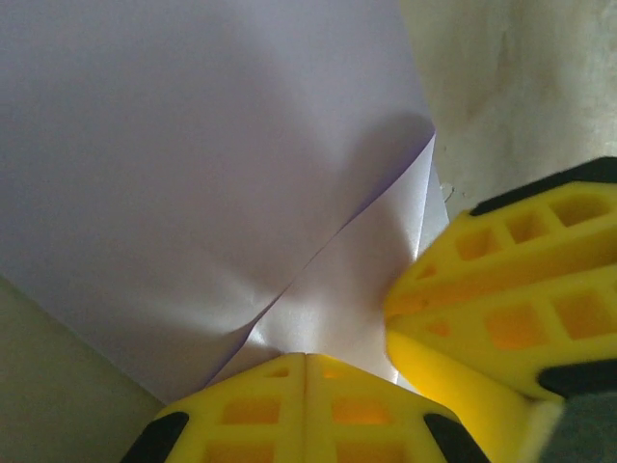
From the camera's point of view, is point (204, 123) more than 4 cm away?
yes
Need depth of point (236, 425) from the camera. Answer in centimeters.
about 6.1 cm
Is the camera closer to point (478, 17) than to point (574, 342)?
no
Point (73, 441) is how far from the camera, in centimeters?
about 6.4 cm
How long would a straight line from point (204, 123) to point (73, 441) be, in centimeters?
about 6.0 cm
Determine the distance from point (551, 194) to point (236, 425). Answer in centimeters.
about 9.2 cm
Has point (551, 194) got more than 6 cm of space between it and the camera?
yes
